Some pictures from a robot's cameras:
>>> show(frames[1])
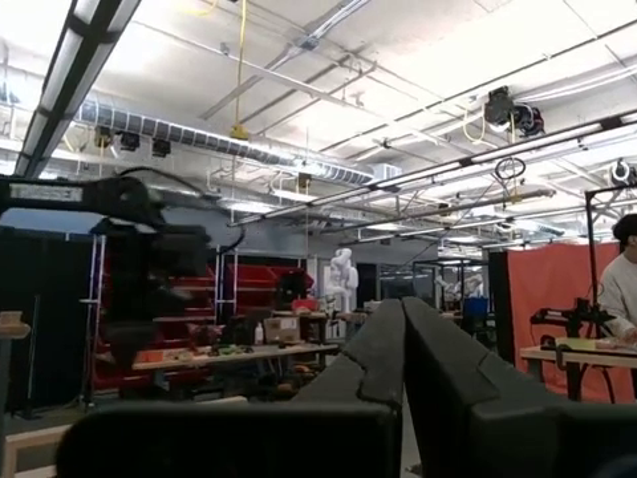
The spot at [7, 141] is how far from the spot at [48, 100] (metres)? ~1.82 metres.
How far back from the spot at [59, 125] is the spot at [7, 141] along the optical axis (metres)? ~1.05 metres.
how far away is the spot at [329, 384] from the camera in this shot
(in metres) ~0.06 metres.
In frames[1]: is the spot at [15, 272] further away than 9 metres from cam Nope.
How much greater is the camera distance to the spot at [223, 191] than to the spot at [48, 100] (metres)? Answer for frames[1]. ~2.57 metres.
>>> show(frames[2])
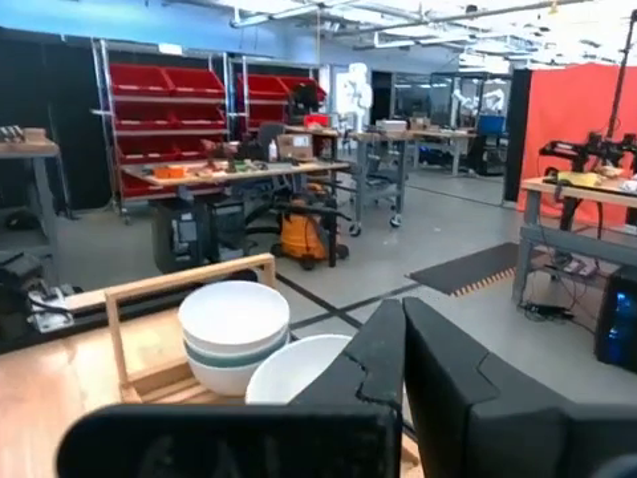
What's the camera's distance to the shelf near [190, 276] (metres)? ~0.65 metres.
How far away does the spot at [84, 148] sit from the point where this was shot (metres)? ~4.16 metres.
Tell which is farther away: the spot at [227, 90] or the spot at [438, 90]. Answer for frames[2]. The spot at [438, 90].
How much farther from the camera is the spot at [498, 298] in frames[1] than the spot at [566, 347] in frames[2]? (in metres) 2.08 metres.
